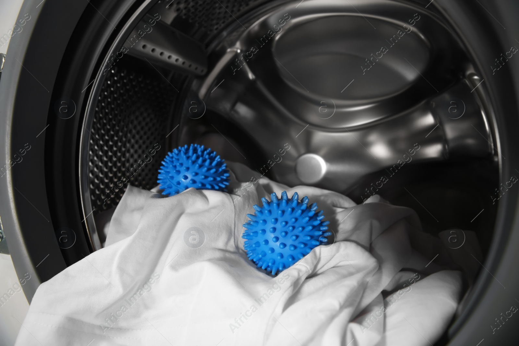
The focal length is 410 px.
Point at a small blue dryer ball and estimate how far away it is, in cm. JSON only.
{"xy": [284, 232], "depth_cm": 31.6}
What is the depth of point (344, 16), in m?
0.435
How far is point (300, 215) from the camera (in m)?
0.318
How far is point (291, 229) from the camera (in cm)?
31.4
